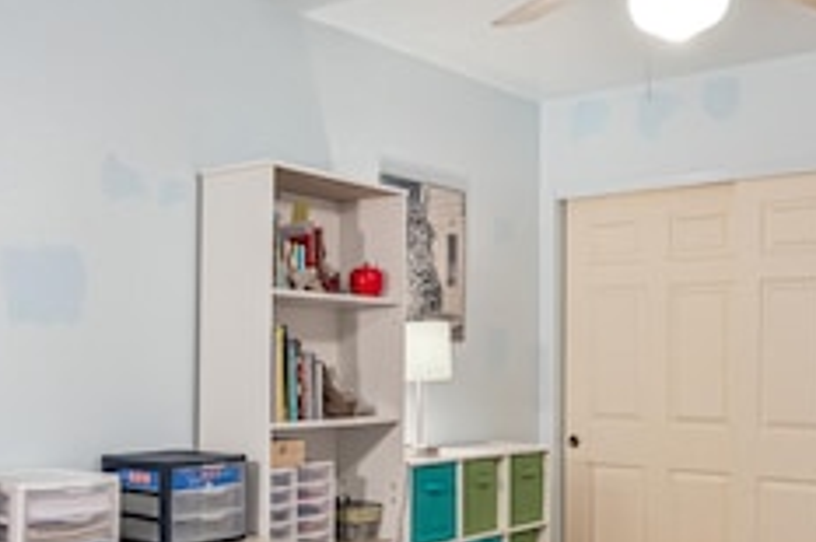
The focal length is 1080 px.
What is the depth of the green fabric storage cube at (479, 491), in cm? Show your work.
Edge pixels: (481, 457), (481, 534)
Physical span ≈ 28.9 cm
Span in pixels = 534 − 457 = 77 px
Depth = focal length × physical span ÷ span in pixels = 1080 × 28.9 ÷ 77 = 405.4 cm
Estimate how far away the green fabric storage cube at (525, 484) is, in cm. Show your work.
Edge pixels: (527, 451), (527, 524)
Physical span ≈ 28.9 cm
Span in pixels = 524 − 451 = 73 px
Depth = focal length × physical span ÷ span in pixels = 1080 × 28.9 ÷ 73 = 427.6 cm
